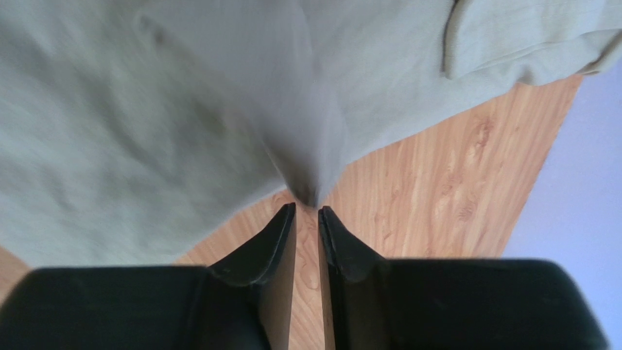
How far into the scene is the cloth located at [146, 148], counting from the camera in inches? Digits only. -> 5.0
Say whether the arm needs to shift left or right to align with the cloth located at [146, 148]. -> left
